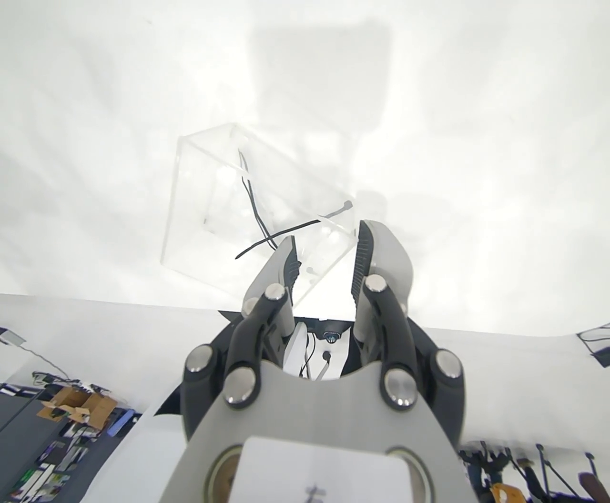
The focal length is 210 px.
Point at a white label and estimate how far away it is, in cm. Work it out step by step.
Position in the image: (274, 470)
Endpoints: (237, 469), (408, 469)
Size in pixels = 408 − 237 = 171 px
Actual size ≈ 3.6 cm
Depth = focal length × actual size ÷ size in pixels = 210 × 3.6 ÷ 171 = 4.4 cm
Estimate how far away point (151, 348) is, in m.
1.919
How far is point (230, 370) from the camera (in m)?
0.061
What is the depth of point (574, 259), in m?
0.146
